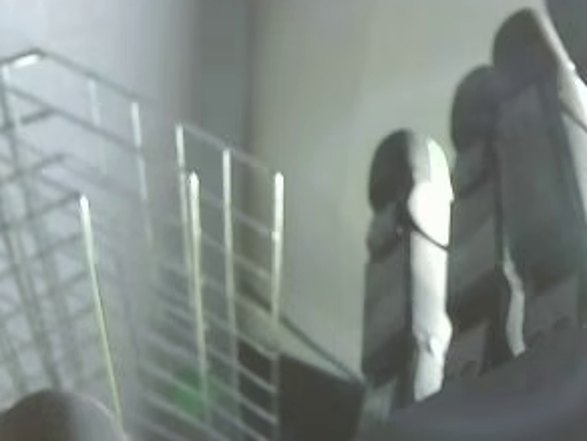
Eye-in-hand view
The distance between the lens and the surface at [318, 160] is 52.5 cm.
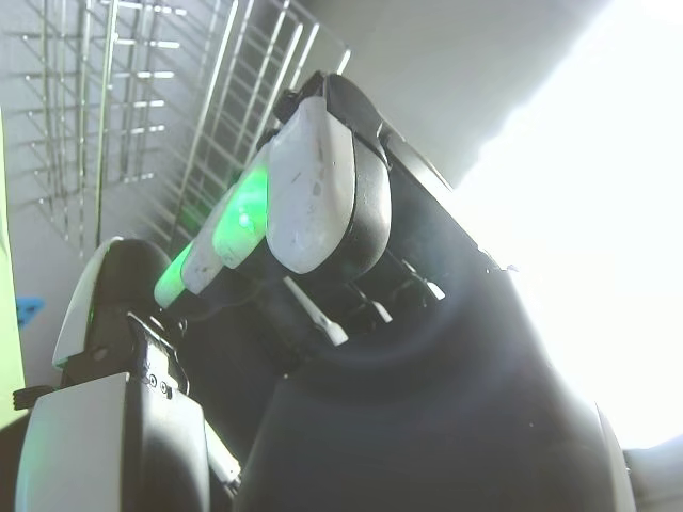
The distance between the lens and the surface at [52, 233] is 34.6 cm.
